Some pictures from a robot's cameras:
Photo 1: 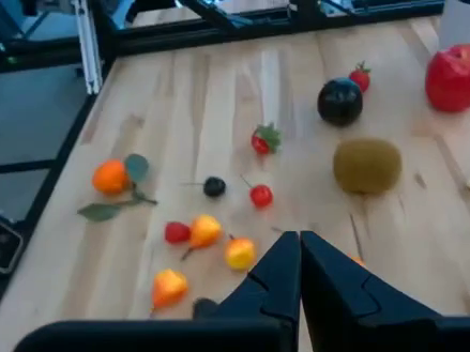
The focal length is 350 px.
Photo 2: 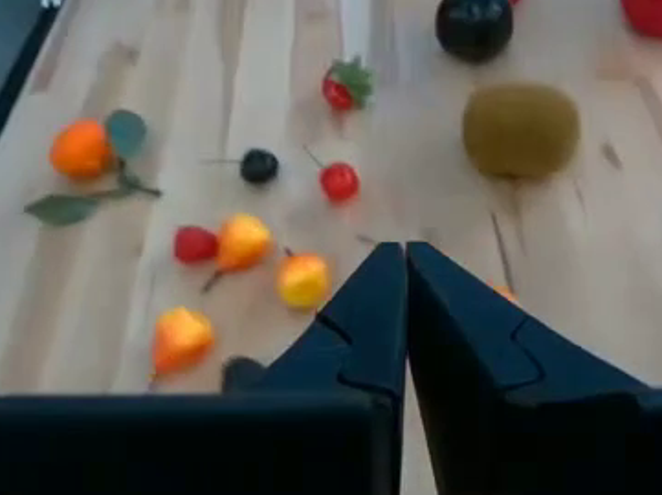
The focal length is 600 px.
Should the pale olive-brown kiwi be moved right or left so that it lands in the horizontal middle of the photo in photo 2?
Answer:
Left.
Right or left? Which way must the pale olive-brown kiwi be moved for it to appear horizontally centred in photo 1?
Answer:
Left.
